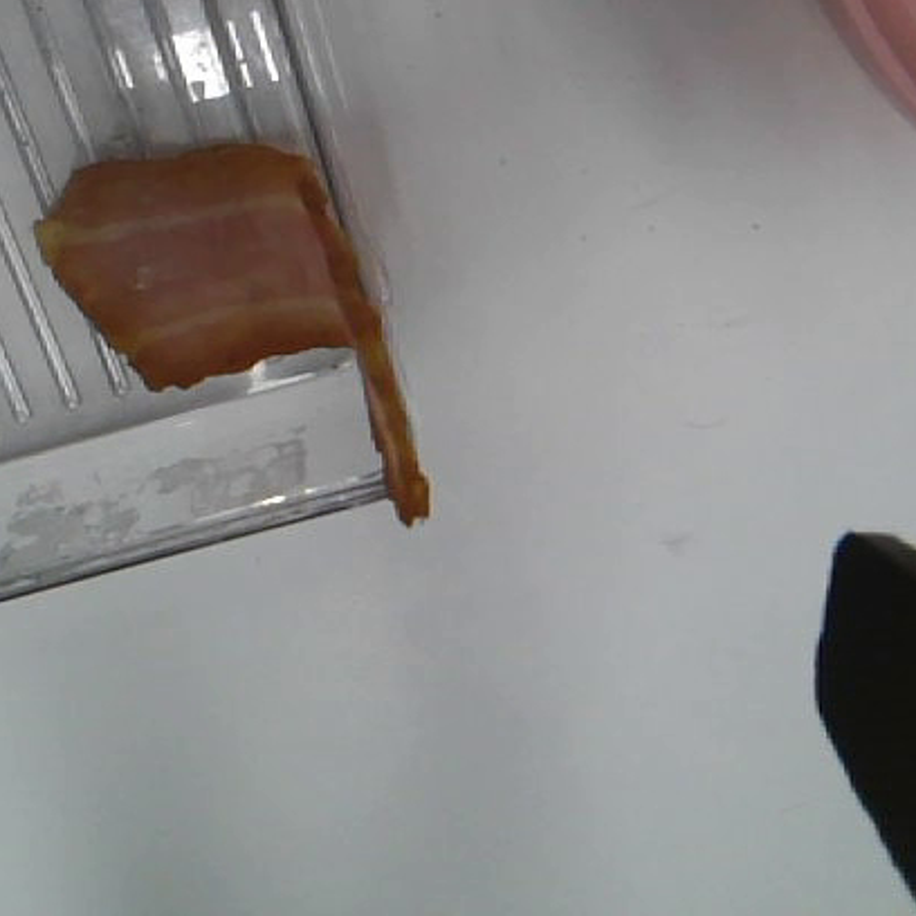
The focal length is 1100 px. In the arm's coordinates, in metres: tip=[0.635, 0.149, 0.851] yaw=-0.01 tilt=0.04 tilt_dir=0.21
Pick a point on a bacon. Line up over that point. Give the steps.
Bacon: pixel (212, 263)
Where the gripper would land: (353, 297)
Error right in the picture ≈ -0.029 m
Error up in the picture ≈ 0.005 m
Picture right, in the arm's axes = (cos(yaw), sin(yaw)) = (cos(-0.01), sin(-0.01)) = (1.000, -0.010)
Picture up, in the arm's axes = (-sin(yaw), cos(yaw)) = (0.010, 1.000)
Move = error right × picture right + error up × picture up = -0.029 × (1.000, -0.010) + 0.005 × (0.010, 1.000) = (-0.029, 0.005) m
Target = tip + move = (0.635, 0.149) + (-0.029, 0.005) = (0.606, 0.154) m
Distance to move = √((-0.029)² + 0.005²) = 0.029 m
Already lined up (within 0.02 m)? 0.029 ≥ 0.02, so no
